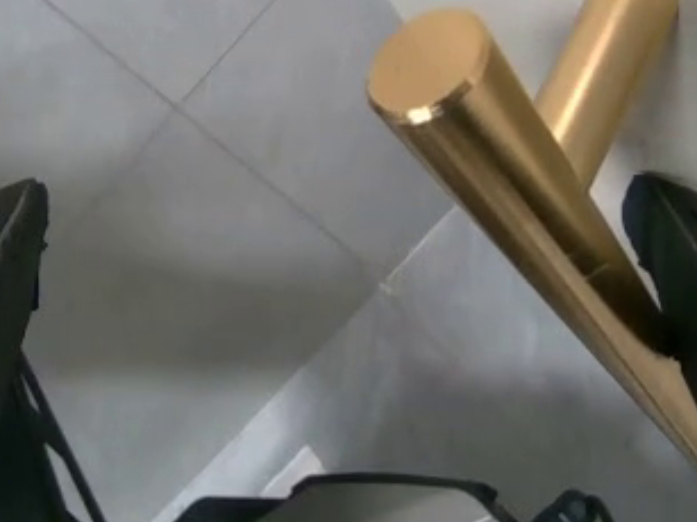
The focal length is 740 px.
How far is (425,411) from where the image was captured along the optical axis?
838 mm

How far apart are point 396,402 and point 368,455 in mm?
65

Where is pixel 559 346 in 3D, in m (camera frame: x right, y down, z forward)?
(0.213, 0.085, 0.793)

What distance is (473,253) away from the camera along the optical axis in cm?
88.2

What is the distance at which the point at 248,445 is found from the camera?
0.96 metres

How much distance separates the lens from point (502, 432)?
0.79 meters

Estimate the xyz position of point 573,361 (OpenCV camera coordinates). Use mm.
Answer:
(223, 100, 780)

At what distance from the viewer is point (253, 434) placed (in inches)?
37.83

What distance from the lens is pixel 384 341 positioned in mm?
899

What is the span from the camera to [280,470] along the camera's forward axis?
36.27 inches

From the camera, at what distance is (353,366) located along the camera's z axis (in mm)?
912

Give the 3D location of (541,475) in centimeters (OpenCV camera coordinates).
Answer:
(18.2, 20.4, 74.9)

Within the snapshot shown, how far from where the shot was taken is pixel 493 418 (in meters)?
0.80
